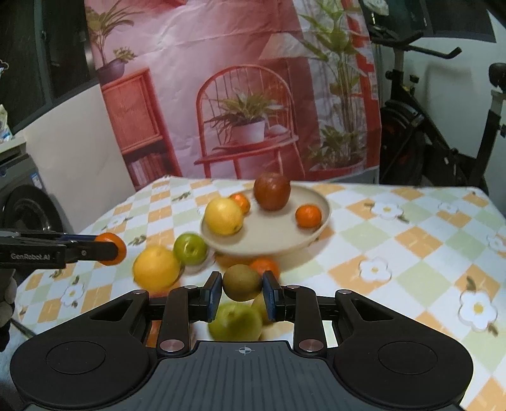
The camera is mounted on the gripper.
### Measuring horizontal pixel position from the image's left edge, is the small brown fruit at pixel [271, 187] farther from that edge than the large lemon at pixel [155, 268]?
Yes

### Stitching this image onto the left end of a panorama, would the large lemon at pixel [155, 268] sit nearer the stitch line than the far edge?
No

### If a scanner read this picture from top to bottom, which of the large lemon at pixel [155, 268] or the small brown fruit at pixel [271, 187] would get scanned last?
The large lemon

